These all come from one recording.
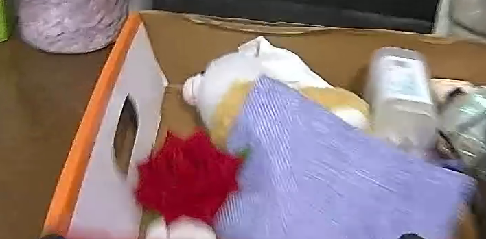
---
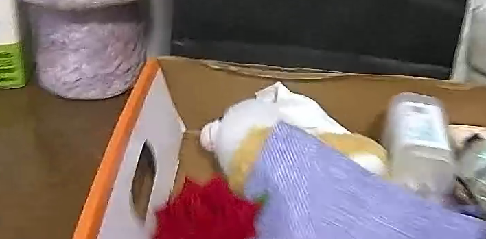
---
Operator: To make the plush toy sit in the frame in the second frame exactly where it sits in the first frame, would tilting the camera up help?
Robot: No.
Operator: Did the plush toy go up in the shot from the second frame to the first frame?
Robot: Yes.
